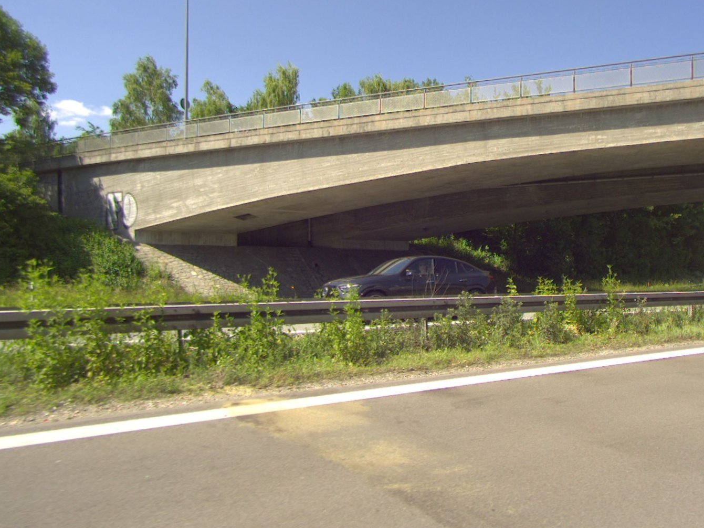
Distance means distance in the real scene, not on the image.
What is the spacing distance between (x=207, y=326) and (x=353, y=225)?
28.5 metres

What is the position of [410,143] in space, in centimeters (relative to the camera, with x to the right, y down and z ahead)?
(266, -522, 2307)

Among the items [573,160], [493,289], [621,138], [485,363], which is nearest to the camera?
[485,363]

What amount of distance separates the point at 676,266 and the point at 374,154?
38.9 metres

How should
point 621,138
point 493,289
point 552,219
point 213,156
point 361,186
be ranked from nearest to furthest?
1. point 493,289
2. point 621,138
3. point 361,186
4. point 213,156
5. point 552,219

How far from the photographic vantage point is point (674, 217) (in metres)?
46.5

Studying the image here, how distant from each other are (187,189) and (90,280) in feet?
76.2

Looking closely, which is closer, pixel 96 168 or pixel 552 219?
pixel 96 168

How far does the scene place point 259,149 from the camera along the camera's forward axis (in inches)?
1042

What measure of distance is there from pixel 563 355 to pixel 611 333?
2621 millimetres

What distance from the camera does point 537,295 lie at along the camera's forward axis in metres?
9.61

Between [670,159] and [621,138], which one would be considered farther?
[670,159]

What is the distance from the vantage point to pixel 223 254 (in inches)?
1229

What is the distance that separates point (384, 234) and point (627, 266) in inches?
927

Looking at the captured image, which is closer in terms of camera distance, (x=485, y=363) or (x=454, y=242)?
(x=485, y=363)

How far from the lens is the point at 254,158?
26599 mm

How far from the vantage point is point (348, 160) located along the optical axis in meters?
24.4

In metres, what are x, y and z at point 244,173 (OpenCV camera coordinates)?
(-5.47, -4.43, 26.92)

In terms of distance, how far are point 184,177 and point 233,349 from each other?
933 inches

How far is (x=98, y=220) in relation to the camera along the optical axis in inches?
1233

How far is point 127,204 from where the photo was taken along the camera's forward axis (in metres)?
30.3

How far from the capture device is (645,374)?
6.30 metres

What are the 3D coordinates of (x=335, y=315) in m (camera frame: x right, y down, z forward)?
(-0.24, 0.74, 7.74)
